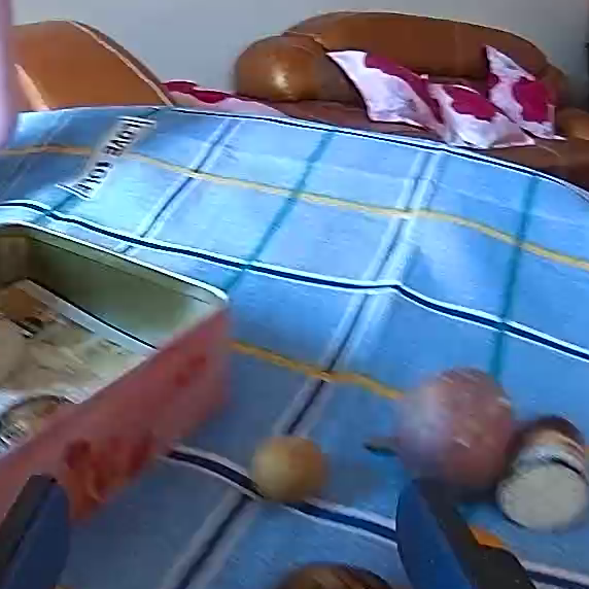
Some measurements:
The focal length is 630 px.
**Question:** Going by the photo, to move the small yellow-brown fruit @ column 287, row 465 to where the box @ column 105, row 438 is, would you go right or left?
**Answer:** left

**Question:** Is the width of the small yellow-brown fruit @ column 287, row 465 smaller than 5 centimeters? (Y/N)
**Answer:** Y.

